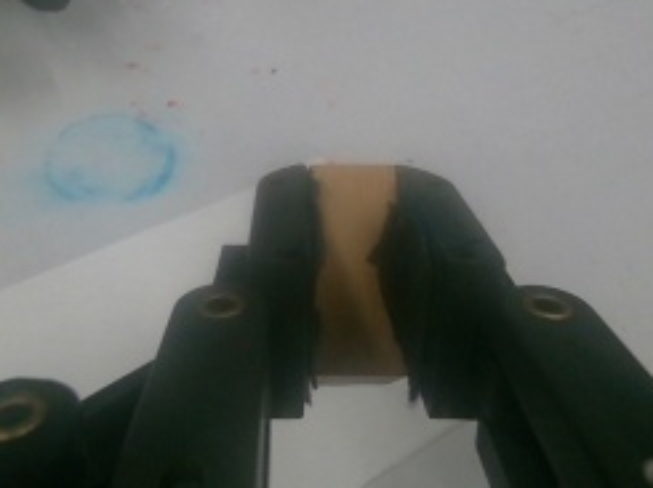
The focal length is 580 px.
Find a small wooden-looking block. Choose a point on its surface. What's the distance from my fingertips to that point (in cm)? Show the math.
Where the fingertips would meet: pixel (348, 233), depth ≈ 11.2 cm
Small wooden-looking block: pixel (353, 270), depth ≈ 9.2 cm
Ahead = object depth - fingertip depth = 9.2 - 11.2 = -2.0 cm
Right of the fingertips ≈ -0.1 cm
Down from the fingertips ≈ 0.5 cm
Distance = √(ahead² + right² + down²) = √((-2.0)² + (-0.1)² + 0.5²) = 2.1 cm
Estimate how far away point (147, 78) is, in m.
0.25
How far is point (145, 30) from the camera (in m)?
0.27
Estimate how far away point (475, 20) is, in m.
0.30
